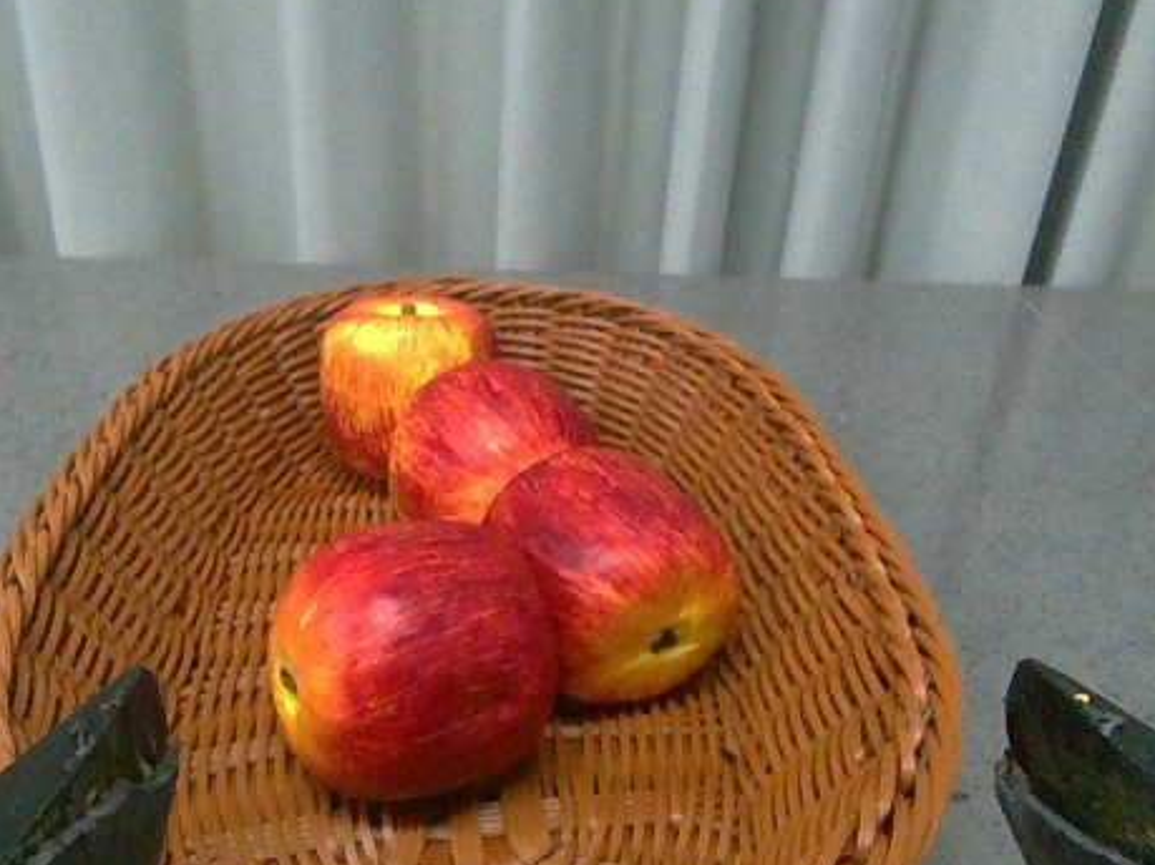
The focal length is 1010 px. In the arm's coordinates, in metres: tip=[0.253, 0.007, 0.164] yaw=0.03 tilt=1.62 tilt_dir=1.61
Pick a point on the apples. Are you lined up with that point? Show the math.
Apples: pixel (418, 655)
Spot straight below the gripper: below the image
Error right in the image ≈ -0.021 m
Error up in the image ≈ 0.104 m
Image right, in the arm's axes = (cos(yaw), sin(yaw)) = (cos(0.03), sin(0.03)) = (1.000, 0.030)
Image up, in the arm's axes = (-sin(yaw), cos(yaw)) = (-0.030, 1.000)
Move = error right · image right + error up · image up = -0.021 · (1.000, 0.030) + 0.104 · (-0.030, 1.000) = (-0.024, 0.103) m
New position = tip + move = (0.253, 0.007) + (-0.024, 0.103) = (0.229, 0.110) m
Length of the move = √((-0.024)² + 0.103²) = 0.106 m
Lined up (within 0.02 m)? 0.106 ≥ 0.02, so no
